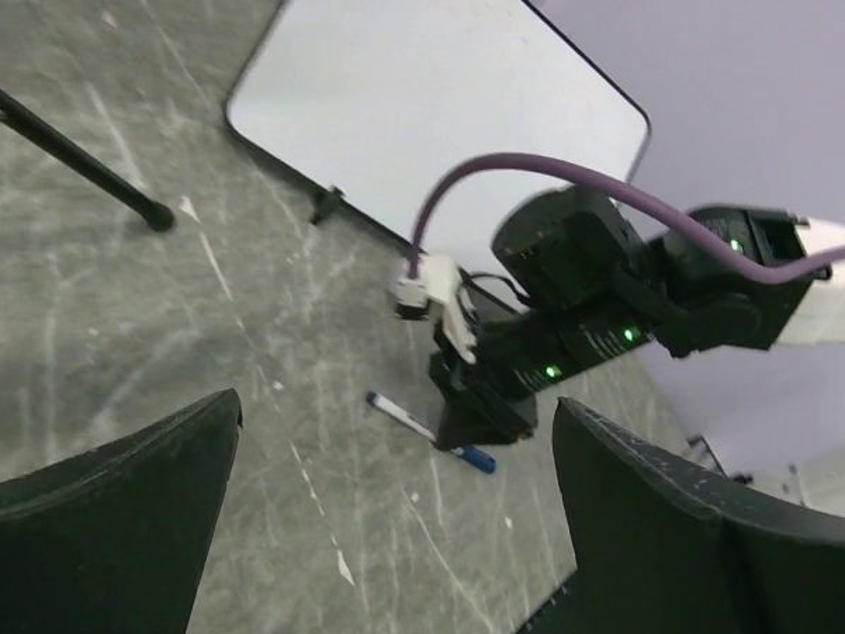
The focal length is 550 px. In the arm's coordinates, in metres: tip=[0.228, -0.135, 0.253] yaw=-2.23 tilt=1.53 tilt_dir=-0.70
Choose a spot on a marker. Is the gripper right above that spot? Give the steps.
Marker: pixel (468, 453)
Where the gripper would land: (146, 573)
Gap right in the picture ~ 0.238 m
Gap up in the picture ~ 0.137 m
Picture right, in the arm's axes = (cos(yaw), sin(yaw)) = (cos(-2.23), sin(-2.23)) = (-0.612, -0.790)
Picture up, in the arm's axes = (-sin(yaw), cos(yaw)) = (0.790, -0.612)
Move = gap right * picture right + gap up * picture up = 0.238 * (-0.612, -0.790) + 0.137 * (0.790, -0.612) = (-0.037, -0.272) m
New position = tip + move = (0.228, -0.135) + (-0.037, -0.272) = (0.191, -0.407) m
Length of the move = sqrt((-0.037)**2 + (-0.272)**2) = 0.275 m
Lined up (within 0.02 m)? 0.275 >= 0.02, so no
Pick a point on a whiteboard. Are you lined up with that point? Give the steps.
Whiteboard: pixel (369, 94)
Where the gripper would land: (146, 573)
Gap right in the picture ~ 0.057 m
Gap up in the picture ~ 0.421 m
Picture right, in the arm's axes = (cos(yaw), sin(yaw)) = (cos(-2.23), sin(-2.23)) = (-0.612, -0.790)
Picture up, in the arm's axes = (-sin(yaw), cos(yaw)) = (0.790, -0.612)
Move = gap right * picture right + gap up * picture up = 0.057 * (-0.612, -0.790) + 0.421 * (0.790, -0.612) = (0.298, -0.303) m
New position = tip + move = (0.228, -0.135) + (0.298, -0.303) = (0.526, -0.438) m
Length of the move = sqrt(0.298**2 + (-0.303)**2) = 0.425 m
Lined up (within 0.02 m)? 0.425 >= 0.02, so no
